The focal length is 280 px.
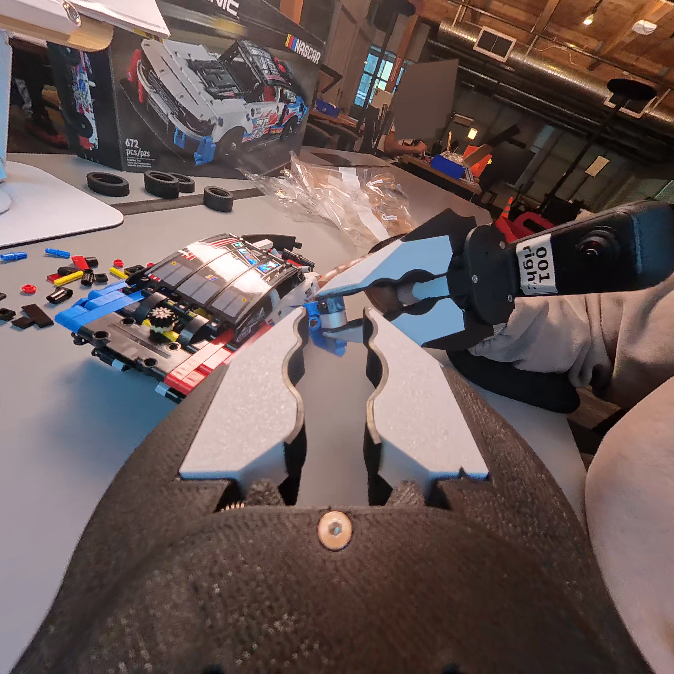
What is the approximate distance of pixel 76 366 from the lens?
187 mm

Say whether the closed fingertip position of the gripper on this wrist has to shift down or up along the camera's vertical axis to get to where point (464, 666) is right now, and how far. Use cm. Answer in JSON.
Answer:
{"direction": "down", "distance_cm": 5.8}

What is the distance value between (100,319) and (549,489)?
0.215m

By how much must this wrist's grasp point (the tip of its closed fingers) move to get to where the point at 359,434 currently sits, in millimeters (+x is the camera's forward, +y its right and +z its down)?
(72, 18, 92)

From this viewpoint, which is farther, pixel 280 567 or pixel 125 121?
pixel 125 121

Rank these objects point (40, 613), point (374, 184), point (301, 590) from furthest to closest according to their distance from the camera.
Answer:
1. point (374, 184)
2. point (40, 613)
3. point (301, 590)

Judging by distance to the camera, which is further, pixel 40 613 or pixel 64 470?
pixel 64 470

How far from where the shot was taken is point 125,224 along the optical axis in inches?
12.81

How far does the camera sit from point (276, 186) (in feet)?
1.915

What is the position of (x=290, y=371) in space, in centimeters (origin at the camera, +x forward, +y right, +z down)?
(9.7, -1.6, 1.2)

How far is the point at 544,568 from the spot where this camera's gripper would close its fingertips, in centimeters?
12.2

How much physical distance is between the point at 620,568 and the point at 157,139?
70.6cm

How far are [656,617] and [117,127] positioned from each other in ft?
2.348

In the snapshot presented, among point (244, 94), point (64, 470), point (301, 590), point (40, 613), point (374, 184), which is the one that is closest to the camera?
point (301, 590)

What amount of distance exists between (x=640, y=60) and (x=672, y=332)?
7.108m

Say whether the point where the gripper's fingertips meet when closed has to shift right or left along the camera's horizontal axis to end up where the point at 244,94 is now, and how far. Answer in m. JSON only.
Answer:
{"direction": "left", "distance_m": 0.161}

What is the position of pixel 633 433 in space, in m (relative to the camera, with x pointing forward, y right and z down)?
(0.246, 0.258, 0.083)

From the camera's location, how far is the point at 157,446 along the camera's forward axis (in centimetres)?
6.8

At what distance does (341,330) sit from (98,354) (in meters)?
0.156

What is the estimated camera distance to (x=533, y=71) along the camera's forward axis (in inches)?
184.00

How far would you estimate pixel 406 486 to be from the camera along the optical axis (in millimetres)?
60

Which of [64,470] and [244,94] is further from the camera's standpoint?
[244,94]

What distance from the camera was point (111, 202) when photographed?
35.2 cm

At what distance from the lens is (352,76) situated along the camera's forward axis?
15.486 ft

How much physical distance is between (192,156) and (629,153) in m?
7.318

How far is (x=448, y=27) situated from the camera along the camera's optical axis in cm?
485.5

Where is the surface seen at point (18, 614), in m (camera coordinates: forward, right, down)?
(0.109, -0.123, 0.107)
